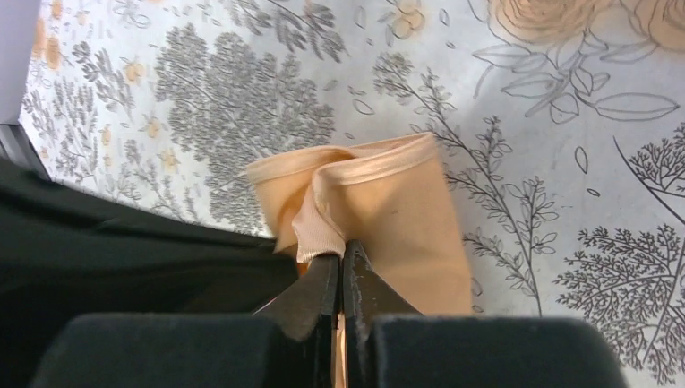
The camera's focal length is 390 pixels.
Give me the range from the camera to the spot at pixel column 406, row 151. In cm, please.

The picture puts the spot at pixel column 406, row 151 at a depth of 13.1 centimeters.

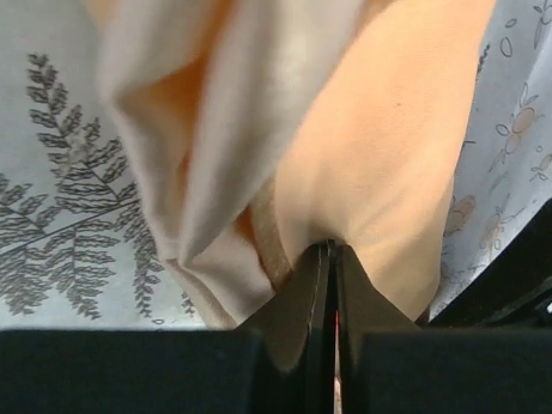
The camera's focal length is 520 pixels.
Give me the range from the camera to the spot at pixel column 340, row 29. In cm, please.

The picture puts the spot at pixel column 340, row 29 at a depth of 10.0 centimeters.

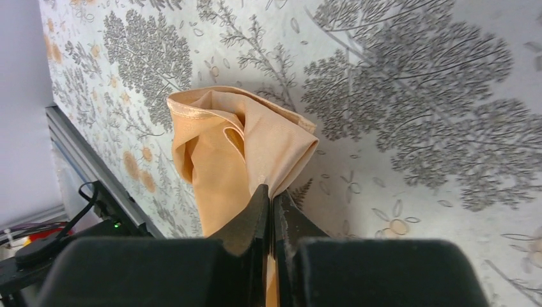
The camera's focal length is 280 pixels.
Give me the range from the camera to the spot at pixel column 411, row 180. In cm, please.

The picture puts the spot at pixel column 411, row 180 at a depth of 14.2 centimeters.

